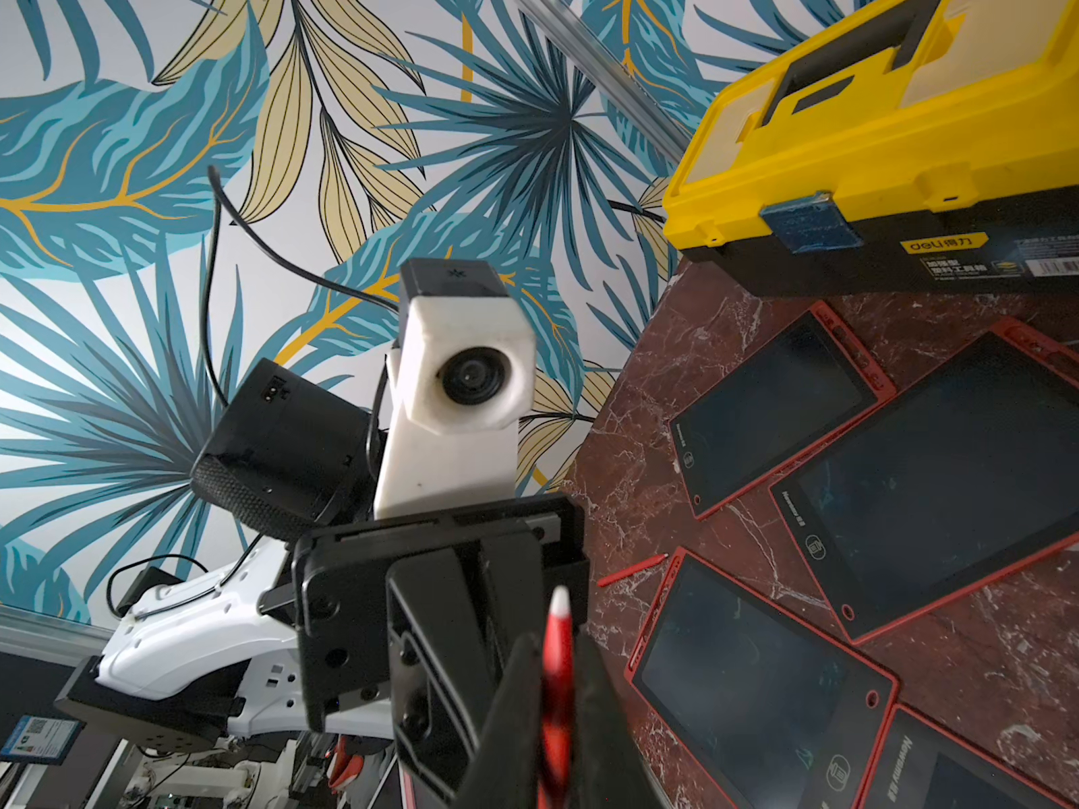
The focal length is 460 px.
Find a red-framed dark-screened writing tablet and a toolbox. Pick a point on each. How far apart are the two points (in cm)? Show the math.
Red-framed dark-screened writing tablet: pixel (775, 703), depth ≈ 36.2 cm
Toolbox: pixel (964, 144), depth ≈ 26.0 cm
Offset across the image ≈ 36.7 cm
Depth offset = 36.2 − 26.0 = 10.2 cm
Distance = √(offset across the image² + depth offset²) = √(36.7² + 10.2²) = 38.1 cm
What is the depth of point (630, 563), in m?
0.560
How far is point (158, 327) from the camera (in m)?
0.556
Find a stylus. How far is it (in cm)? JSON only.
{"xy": [650, 563], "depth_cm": 52.9}
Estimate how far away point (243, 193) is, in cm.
56.2
